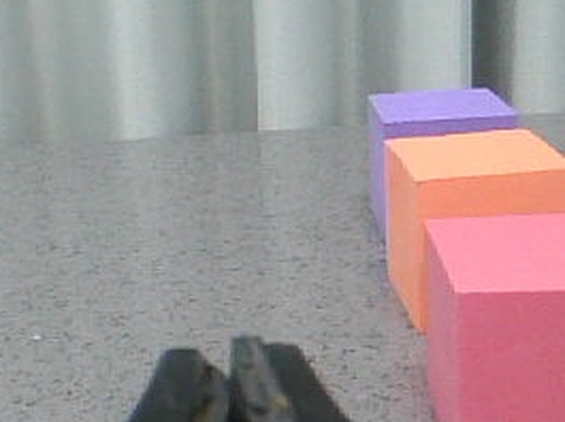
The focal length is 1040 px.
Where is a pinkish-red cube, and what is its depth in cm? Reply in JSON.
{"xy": [553, 310], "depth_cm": 27.9}
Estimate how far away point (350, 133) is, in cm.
68.8
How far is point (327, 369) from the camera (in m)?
0.369
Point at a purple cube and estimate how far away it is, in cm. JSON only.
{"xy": [406, 114], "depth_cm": 48.1}
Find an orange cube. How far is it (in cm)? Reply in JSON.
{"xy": [495, 171], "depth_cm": 37.9}
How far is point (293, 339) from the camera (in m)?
0.396
